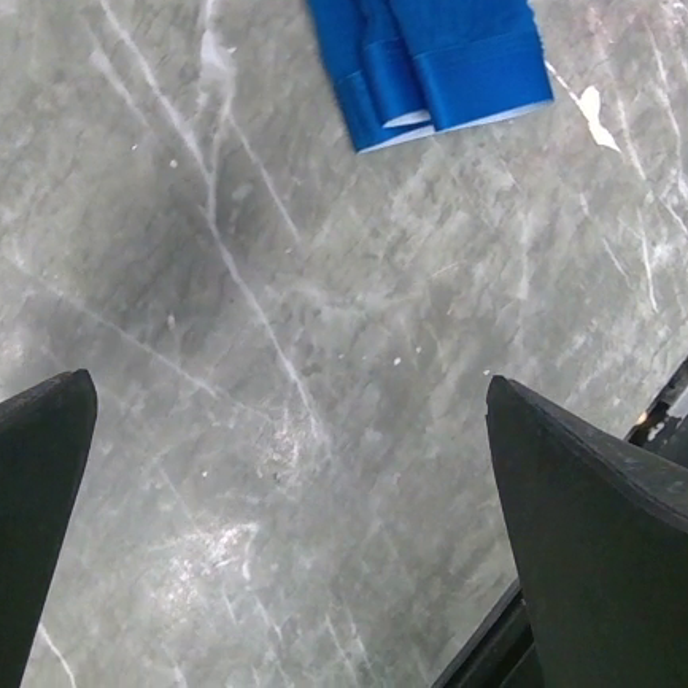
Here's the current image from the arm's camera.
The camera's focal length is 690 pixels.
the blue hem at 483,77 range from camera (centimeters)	27.0
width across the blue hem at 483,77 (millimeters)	30
